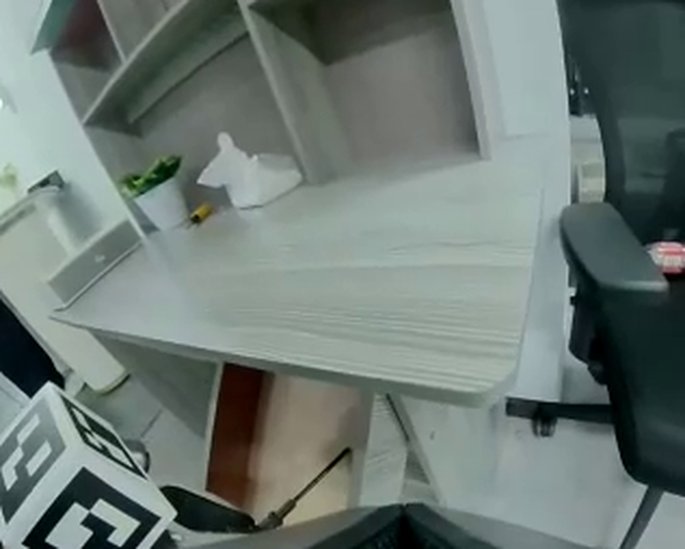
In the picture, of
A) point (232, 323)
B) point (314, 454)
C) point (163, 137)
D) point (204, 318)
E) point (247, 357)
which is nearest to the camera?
point (247, 357)

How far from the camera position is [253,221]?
18.00 inches

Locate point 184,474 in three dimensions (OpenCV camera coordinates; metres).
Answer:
(-0.540, 0.614, 0.918)

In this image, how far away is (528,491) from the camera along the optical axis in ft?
1.869

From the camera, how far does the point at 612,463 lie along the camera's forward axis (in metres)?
0.521

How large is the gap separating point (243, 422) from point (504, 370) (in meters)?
0.318

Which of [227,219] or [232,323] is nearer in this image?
[232,323]

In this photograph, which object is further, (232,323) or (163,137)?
(163,137)

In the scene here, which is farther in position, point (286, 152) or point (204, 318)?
point (286, 152)

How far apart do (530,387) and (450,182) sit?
23.97 inches

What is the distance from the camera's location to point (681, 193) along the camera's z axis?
16.58 inches

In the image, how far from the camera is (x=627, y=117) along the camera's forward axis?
0.443m

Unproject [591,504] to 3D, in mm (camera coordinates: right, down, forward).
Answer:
(539, 494, 474)

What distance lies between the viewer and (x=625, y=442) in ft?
0.842

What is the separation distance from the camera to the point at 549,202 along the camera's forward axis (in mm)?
450

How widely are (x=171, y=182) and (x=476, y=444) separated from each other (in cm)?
81.2

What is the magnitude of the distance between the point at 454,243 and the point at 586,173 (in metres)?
1.348

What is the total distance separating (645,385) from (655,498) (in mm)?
341

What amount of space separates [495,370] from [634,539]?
67.2cm

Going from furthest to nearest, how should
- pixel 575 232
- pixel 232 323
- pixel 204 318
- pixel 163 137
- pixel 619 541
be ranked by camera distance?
1. pixel 163 137
2. pixel 619 541
3. pixel 575 232
4. pixel 204 318
5. pixel 232 323

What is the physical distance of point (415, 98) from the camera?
472 millimetres

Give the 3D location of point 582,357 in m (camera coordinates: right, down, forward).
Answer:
(0.393, 0.125, 0.437)

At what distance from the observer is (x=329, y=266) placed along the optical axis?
24.2 cm
